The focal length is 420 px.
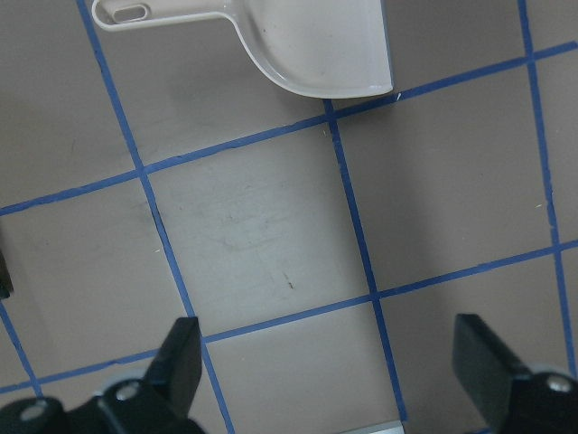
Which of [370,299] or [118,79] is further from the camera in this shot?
[370,299]

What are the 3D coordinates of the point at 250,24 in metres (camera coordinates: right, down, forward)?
(-0.051, -0.214, 0.473)

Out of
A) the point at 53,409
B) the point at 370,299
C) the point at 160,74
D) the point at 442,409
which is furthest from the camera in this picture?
the point at 442,409

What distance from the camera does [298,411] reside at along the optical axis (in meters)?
0.584

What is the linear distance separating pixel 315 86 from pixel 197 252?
9.85 inches

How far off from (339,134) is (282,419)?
1.296 ft

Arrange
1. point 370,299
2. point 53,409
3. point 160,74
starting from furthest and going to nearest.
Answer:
point 370,299, point 160,74, point 53,409

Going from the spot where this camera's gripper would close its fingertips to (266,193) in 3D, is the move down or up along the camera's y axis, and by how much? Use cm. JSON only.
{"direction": "up", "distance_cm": 6.7}

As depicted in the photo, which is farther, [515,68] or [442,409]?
[442,409]

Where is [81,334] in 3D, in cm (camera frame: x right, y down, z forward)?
(-28.4, 15.8, 55.8)

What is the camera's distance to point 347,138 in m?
0.506

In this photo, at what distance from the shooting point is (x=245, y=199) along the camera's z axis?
20.51 inches

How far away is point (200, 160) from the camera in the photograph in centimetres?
51.0

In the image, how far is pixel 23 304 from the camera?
0.548 m

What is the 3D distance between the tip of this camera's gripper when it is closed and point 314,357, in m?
0.435

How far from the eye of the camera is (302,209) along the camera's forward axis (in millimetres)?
524

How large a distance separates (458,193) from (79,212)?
46.9 centimetres

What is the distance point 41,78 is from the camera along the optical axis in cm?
48.9

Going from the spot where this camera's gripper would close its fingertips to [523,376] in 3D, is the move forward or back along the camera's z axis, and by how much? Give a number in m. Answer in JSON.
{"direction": "back", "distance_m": 0.054}

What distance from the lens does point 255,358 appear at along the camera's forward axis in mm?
567

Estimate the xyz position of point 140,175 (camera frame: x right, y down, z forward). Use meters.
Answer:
(-0.190, -0.049, 0.514)

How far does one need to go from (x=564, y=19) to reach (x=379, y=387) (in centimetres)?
50.7

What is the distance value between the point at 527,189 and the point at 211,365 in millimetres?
466

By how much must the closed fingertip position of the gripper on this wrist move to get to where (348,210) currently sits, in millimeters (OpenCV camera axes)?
(53, -46, 365)

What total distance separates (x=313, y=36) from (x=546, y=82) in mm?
279

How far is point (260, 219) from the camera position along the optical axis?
0.526m

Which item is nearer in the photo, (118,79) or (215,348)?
(118,79)
